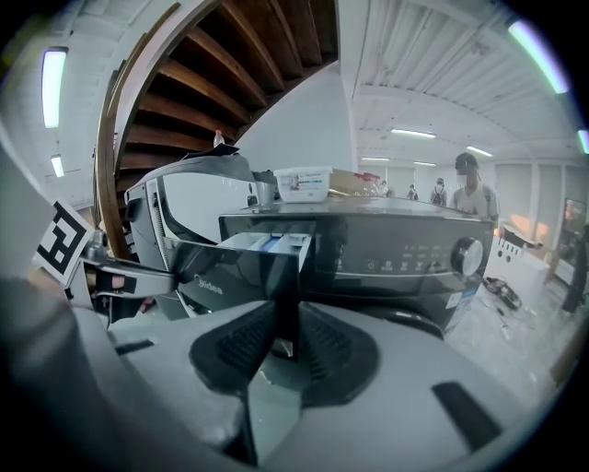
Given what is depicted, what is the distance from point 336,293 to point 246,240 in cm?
19.2

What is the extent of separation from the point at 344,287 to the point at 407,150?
516.1cm

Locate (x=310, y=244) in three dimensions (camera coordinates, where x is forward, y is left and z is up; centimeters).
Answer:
(21.3, -3.5, -1.5)

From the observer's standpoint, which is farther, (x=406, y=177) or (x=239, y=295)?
(x=406, y=177)

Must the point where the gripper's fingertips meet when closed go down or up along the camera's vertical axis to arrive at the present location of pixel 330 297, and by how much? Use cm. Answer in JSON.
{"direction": "down", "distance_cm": 5.3}

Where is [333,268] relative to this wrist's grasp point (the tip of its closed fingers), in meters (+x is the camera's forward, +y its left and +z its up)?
(0.102, -0.079, 0.001)

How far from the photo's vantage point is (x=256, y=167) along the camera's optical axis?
152.1 centimetres

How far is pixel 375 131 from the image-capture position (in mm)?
2681

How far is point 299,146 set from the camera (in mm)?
1389

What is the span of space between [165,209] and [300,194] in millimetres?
509

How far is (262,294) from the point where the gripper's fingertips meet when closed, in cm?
1.5

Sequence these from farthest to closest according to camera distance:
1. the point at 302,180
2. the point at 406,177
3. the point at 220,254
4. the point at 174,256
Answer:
1. the point at 406,177
2. the point at 302,180
3. the point at 174,256
4. the point at 220,254

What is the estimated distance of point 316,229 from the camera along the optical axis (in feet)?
0.671

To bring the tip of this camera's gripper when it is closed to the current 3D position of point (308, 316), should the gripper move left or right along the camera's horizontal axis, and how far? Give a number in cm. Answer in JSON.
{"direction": "right", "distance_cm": 2.2}

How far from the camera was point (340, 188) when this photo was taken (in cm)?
132.1

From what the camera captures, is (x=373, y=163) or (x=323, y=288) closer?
(x=323, y=288)

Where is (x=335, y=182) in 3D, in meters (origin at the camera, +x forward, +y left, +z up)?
(1.351, -0.493, 0.545)

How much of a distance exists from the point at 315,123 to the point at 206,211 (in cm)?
153.2

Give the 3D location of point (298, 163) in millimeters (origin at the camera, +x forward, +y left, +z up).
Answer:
(1457, -120, 806)

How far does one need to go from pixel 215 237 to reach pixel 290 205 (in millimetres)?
312

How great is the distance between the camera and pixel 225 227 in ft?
0.919

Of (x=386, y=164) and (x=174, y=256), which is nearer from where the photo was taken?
(x=174, y=256)

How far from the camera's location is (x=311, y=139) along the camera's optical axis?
1.348 meters

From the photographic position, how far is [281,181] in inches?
15.34

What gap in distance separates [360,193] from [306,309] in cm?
99.4

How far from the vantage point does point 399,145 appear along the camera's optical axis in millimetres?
2933

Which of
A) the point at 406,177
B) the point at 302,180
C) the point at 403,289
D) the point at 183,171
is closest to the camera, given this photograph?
the point at 403,289
